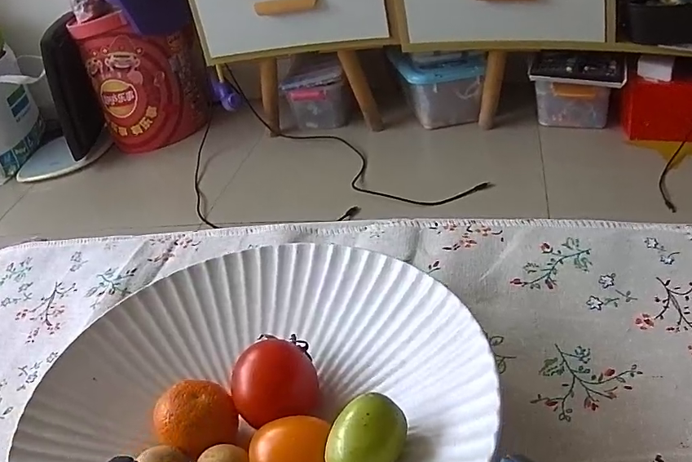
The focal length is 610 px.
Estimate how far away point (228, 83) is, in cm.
119.4
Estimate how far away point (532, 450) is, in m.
0.244
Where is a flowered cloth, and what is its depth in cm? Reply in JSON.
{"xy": [690, 339], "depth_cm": 26.7}
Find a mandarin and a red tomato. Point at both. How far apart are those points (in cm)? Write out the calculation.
Mandarin: at (194, 418), depth ≈ 24.6 cm
Red tomato: at (275, 380), depth ≈ 24.9 cm
Offset across the image ≈ 3.7 cm
Depth offset = 24.9 - 24.6 = 0.3 cm
Straight-line distance = √(offset across the image² + depth offset²) = √(3.7² + 0.3²) = 3.7 cm
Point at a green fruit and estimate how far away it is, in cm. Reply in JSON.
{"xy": [366, 437], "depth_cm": 21.3}
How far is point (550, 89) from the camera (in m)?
1.022
